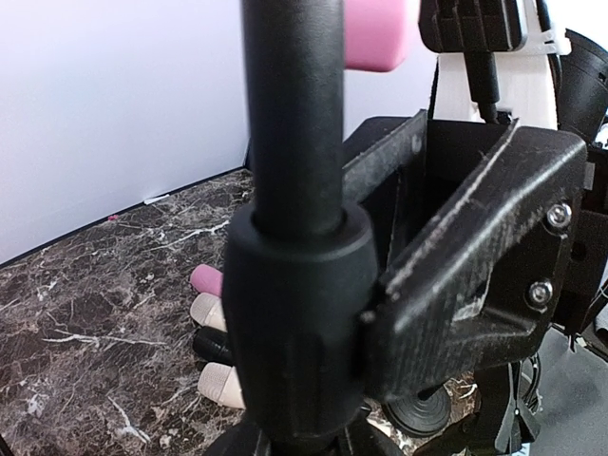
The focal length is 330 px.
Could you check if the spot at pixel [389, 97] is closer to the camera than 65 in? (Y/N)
Y
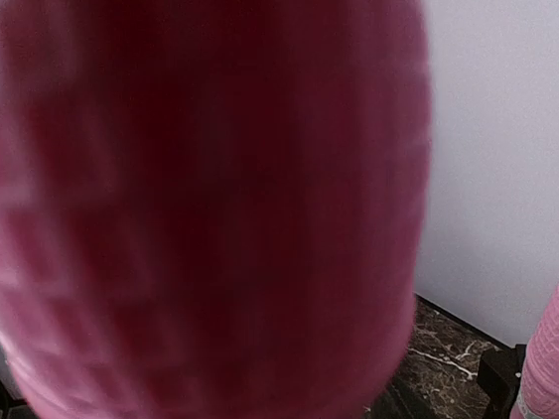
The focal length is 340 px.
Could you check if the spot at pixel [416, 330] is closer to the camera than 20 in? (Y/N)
N
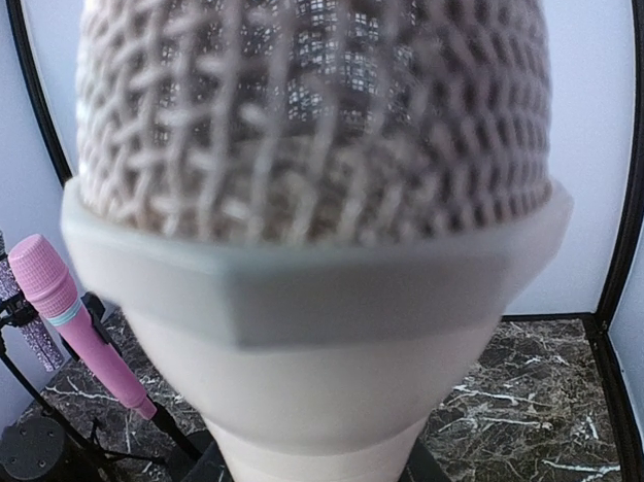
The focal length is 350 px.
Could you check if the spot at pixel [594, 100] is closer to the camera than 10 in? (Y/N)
N
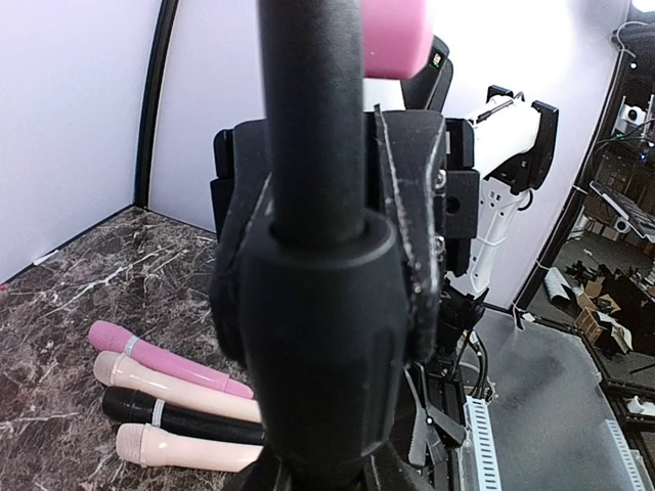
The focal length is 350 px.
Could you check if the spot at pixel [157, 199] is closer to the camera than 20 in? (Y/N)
N
